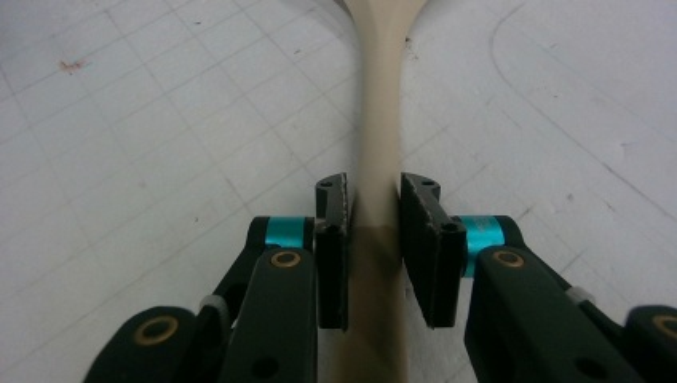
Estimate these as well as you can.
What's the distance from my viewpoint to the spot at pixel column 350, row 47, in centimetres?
Somewhere near 14.1 cm.
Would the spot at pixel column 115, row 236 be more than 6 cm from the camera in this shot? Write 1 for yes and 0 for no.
1
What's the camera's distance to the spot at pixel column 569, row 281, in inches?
Maybe 4.1 in.
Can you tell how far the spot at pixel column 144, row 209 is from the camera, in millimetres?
It's about 117 mm away.
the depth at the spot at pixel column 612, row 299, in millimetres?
Its depth is about 102 mm.
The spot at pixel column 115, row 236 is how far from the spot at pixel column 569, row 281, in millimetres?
Somewhere around 144 mm.
